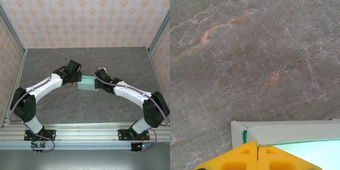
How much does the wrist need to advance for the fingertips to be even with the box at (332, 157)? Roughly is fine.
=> 2 cm
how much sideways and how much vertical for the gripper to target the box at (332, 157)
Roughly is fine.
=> Right 6 cm, down 3 cm
